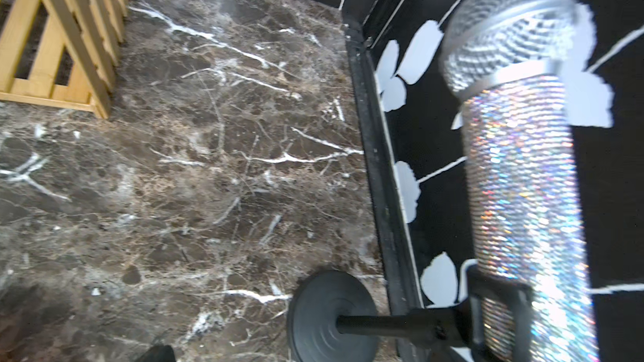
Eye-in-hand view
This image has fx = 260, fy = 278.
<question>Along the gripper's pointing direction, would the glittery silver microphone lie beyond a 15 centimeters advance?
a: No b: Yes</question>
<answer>a</answer>
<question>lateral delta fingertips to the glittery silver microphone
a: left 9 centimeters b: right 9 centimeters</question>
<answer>b</answer>
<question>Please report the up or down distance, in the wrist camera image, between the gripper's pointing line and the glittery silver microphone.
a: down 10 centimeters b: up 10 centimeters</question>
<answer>b</answer>
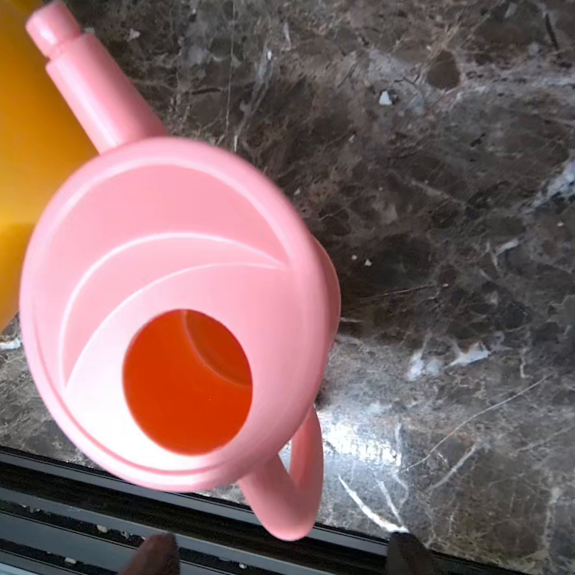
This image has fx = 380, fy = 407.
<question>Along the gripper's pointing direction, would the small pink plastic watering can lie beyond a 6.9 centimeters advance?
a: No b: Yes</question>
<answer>a</answer>
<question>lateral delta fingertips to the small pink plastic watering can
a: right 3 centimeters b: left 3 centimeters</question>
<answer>b</answer>
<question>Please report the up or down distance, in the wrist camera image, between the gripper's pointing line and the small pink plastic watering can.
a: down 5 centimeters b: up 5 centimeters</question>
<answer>b</answer>
